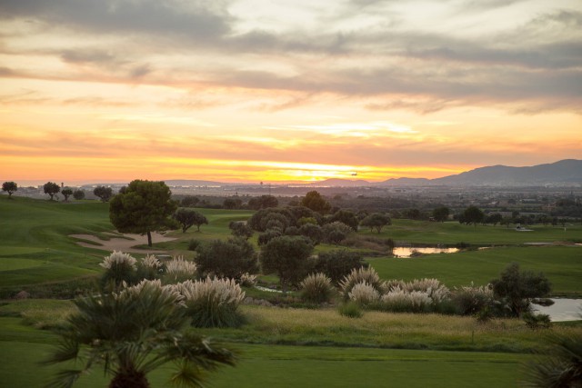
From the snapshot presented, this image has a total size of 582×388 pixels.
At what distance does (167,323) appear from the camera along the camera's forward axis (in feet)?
22.3

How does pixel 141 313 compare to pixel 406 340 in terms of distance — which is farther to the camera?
pixel 406 340

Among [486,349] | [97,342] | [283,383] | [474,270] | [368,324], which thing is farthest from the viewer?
[474,270]

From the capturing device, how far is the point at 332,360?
11.4m

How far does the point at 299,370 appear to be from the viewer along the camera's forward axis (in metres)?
9.95

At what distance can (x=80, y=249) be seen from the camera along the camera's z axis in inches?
1809

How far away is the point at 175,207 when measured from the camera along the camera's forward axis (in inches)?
2105

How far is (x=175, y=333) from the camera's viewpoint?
20.8 ft

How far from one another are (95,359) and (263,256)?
97.2ft

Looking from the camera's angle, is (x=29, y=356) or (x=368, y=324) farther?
(x=368, y=324)

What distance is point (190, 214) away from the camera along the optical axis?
68.1m

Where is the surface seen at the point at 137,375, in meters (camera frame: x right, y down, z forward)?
(-1.74, 2.07, 6.29)

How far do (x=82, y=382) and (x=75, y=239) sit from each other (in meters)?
45.3

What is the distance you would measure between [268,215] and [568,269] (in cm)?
4035

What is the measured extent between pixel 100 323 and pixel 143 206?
4642cm

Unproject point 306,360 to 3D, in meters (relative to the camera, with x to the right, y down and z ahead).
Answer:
(0.30, 3.35, 11.15)

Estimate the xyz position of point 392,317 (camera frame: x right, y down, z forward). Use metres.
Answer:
(3.68, 4.49, 20.09)

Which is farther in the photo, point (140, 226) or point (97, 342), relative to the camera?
point (140, 226)

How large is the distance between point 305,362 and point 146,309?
514 cm

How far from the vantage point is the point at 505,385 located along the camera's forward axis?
9.41 m

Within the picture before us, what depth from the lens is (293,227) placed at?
66125 mm

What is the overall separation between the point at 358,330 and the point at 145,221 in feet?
124

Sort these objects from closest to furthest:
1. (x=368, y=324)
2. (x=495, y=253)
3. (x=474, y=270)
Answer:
(x=368, y=324) < (x=474, y=270) < (x=495, y=253)
